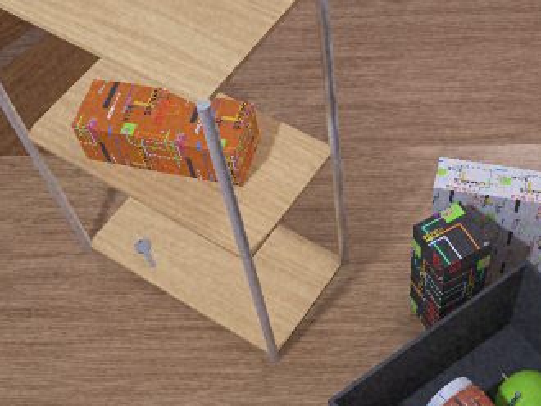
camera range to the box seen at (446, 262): 1001 millimetres.
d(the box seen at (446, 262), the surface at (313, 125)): 1455 millimetres.
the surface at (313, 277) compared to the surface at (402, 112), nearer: The surface at (313, 277).
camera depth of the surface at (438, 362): 1108 millimetres.
